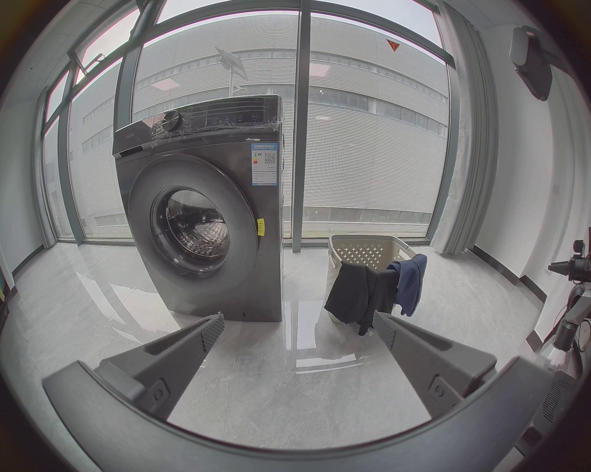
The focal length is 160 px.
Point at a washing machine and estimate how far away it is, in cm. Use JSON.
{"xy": [202, 210], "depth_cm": 47.6}
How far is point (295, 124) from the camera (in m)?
0.893
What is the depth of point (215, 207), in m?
0.443
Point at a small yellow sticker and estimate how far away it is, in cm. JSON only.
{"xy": [260, 226], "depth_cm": 46.1}
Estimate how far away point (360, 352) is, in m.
0.542
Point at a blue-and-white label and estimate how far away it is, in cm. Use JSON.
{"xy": [265, 163], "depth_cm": 38.4}
